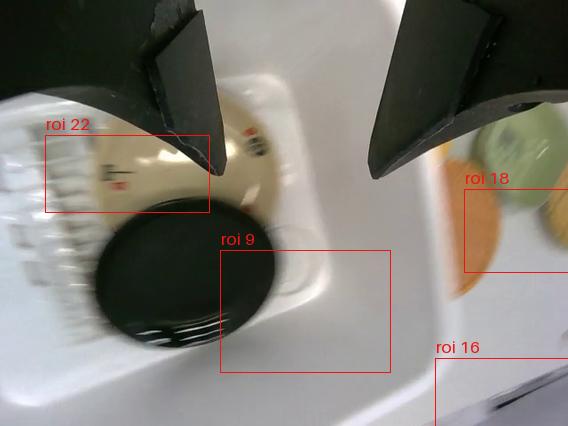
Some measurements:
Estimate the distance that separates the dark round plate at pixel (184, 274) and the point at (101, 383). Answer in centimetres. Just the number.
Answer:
12.2
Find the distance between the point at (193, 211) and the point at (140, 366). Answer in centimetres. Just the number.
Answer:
15.2
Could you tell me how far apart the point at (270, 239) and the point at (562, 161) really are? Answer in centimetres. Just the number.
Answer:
45.1
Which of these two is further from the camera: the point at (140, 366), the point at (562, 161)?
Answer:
point at (562, 161)
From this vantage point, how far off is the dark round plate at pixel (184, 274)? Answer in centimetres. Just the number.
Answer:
28.0
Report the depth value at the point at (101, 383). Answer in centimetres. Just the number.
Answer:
29.2
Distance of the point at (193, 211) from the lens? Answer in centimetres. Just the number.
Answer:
27.4
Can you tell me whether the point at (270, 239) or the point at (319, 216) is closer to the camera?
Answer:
point at (270, 239)
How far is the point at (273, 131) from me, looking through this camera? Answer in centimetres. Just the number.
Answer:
33.6
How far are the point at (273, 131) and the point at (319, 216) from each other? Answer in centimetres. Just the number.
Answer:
9.7
